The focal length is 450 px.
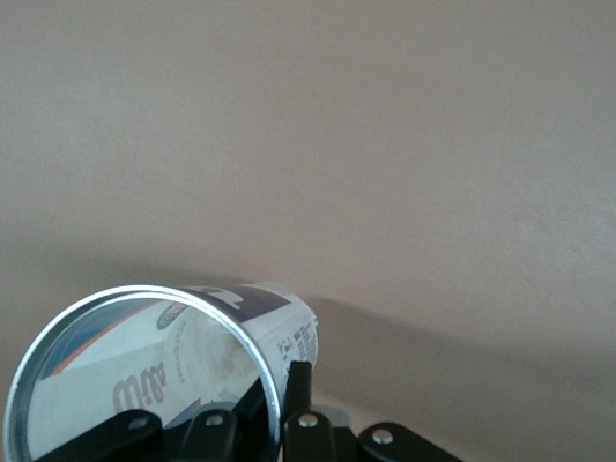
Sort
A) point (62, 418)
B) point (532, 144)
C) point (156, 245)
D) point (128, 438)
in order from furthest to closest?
point (156, 245), point (532, 144), point (62, 418), point (128, 438)

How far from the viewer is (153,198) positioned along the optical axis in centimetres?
37.4

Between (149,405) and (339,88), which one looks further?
(339,88)

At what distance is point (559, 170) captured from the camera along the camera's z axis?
34.1 cm

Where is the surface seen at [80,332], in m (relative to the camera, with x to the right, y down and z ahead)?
(-0.080, 0.035, 0.156)

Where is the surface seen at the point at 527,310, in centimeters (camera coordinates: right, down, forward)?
(17.0, 6.1, 34.2)

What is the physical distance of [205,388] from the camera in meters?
0.218

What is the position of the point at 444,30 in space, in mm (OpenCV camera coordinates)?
(107, -158, 352)

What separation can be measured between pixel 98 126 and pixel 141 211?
0.082 metres

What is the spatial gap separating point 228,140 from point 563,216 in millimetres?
271

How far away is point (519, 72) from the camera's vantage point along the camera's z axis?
345mm

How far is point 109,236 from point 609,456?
43.4cm

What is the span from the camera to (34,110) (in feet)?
1.267

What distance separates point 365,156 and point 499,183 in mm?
106

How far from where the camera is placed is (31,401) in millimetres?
143

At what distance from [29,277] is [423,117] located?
1.172ft

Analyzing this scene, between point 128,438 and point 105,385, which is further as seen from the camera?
point 105,385

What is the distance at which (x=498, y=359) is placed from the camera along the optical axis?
34.4 cm

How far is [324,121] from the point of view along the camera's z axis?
1.183ft

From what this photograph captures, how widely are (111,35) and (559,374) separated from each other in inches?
17.95

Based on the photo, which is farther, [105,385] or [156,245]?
[156,245]

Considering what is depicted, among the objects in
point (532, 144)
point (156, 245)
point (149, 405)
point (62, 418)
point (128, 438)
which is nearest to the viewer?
point (128, 438)

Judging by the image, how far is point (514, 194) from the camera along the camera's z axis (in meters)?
0.345
